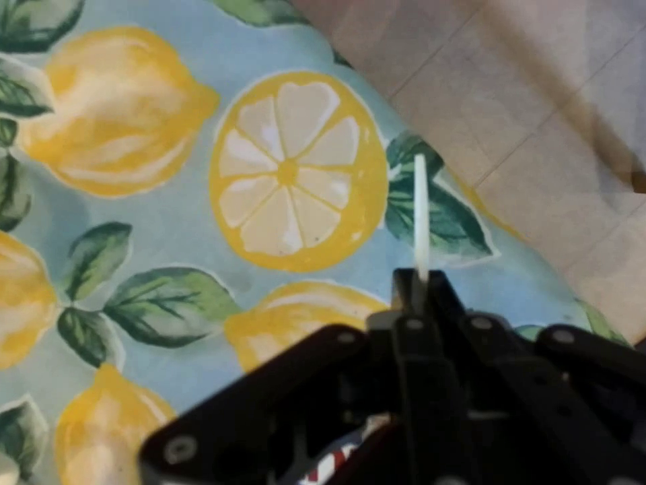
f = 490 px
### i need the depth for point (410,231)
Roughly is fine.
193 mm

### i need the depth for point (410,197)
Roughly is fine.
192 mm

### i need the depth for point (476,442)
Roughly is fine.
82 mm

### i need the depth for point (391,229)
Roughly is fine.
194 mm

### i need the depth for point (634,256)
Roughly is fine.
893 mm

### i need the depth for point (309,233)
Roughly is fine.
200 mm

### What's the camera depth reading for point (644,166)? Roughly is fine.
865 mm

